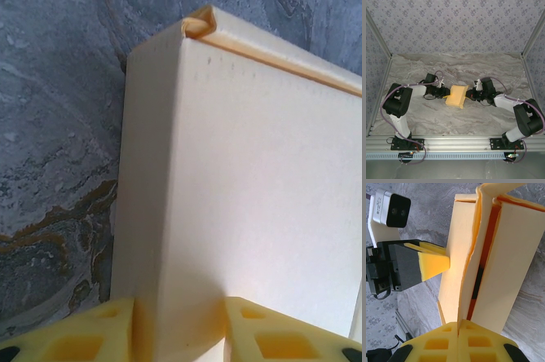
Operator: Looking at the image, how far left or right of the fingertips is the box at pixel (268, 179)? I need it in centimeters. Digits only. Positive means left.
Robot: -2.5
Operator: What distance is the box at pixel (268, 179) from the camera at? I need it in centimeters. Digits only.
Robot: 9.1
